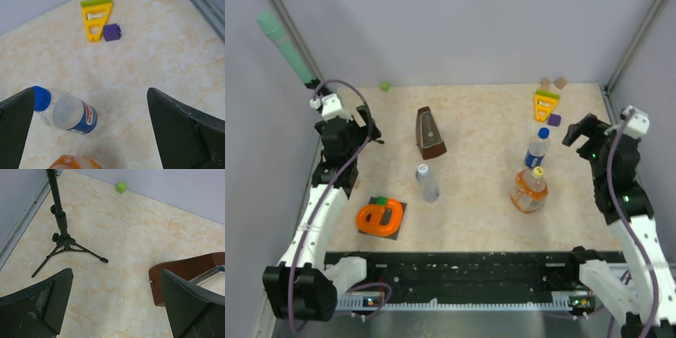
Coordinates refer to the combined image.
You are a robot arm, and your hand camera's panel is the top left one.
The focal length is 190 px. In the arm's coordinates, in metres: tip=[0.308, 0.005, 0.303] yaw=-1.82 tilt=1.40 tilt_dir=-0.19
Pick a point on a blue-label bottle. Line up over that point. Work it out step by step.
Blue-label bottle: at (74, 113)
Spot straight below the gripper: (140, 142)
Offset right in the picture ≈ -0.075 m
Offset up in the picture ≈ 0.024 m
Picture right, in the arm's axes = (cos(yaw), sin(yaw)) = (cos(-1.82), sin(-1.82)) = (-0.247, -0.969)
Picture up, in the arm's axes = (-sin(yaw), cos(yaw)) = (0.969, -0.247)
Move = offset right × picture right + offset up × picture up = -0.075 × (-0.247, -0.969) + 0.024 × (0.969, -0.247) = (0.042, 0.067) m
Goal = tip + move = (0.308, 0.005) + (0.042, 0.067) = (0.350, 0.072) m
Length of the move = √(0.042² + 0.067²) = 0.079 m
Lined up before moving (within 0.02 m)? 0.079 ≥ 0.02, so no
